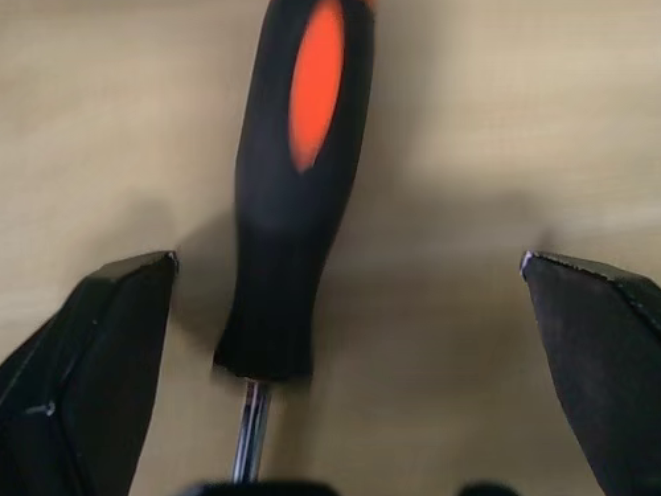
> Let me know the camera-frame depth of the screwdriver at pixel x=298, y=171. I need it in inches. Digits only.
3.7
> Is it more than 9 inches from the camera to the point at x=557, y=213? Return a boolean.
False
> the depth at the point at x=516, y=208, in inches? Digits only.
4.6
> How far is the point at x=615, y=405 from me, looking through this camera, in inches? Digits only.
3.1
